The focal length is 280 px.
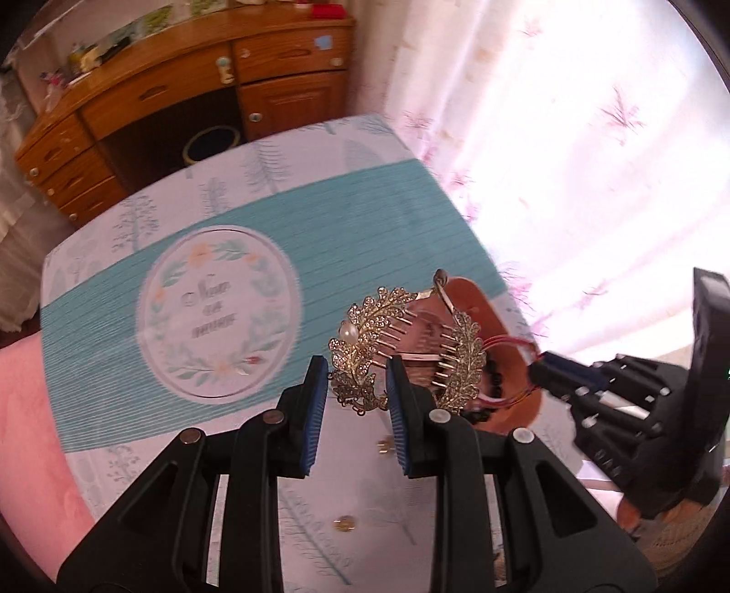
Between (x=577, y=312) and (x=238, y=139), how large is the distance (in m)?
1.050

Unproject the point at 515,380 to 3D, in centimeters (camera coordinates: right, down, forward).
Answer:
(18.1, 10.8, 27.2)

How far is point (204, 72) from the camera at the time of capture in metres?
0.524

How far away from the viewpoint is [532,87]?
291 mm

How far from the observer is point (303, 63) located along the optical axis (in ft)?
2.059

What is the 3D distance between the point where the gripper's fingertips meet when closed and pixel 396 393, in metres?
0.045

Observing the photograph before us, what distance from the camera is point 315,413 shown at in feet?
0.265

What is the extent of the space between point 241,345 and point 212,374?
1.79 inches

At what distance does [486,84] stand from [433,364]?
0.456 metres

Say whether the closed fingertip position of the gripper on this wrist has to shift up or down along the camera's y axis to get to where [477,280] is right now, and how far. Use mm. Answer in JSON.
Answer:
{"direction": "up", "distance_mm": 42}

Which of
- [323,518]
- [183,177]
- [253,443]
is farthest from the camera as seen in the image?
[183,177]

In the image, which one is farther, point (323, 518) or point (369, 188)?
point (369, 188)

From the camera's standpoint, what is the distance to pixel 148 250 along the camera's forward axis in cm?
29.4

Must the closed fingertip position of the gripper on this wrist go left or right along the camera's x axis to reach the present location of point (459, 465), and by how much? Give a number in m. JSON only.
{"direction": "right", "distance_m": 0.024}

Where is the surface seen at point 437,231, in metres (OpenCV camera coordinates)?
(0.105, -0.071, 0.352)

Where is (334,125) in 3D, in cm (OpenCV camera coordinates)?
(-3.9, -26.7, 41.1)

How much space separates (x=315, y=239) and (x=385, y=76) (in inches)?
19.81

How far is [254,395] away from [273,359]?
0.042 meters

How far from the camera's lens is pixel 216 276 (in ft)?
0.966

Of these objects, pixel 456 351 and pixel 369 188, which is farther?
pixel 369 188

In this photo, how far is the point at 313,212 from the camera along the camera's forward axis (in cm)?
34.0

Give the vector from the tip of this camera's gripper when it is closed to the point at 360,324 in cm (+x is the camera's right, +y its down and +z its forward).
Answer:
(0.2, -1.6, 0.3)

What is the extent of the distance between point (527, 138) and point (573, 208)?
115mm

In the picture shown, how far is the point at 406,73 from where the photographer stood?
47.4 centimetres

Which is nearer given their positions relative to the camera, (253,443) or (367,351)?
(253,443)

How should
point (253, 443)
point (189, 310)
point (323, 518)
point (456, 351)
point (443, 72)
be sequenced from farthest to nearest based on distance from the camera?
point (443, 72), point (189, 310), point (323, 518), point (456, 351), point (253, 443)

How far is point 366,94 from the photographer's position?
0.657 m
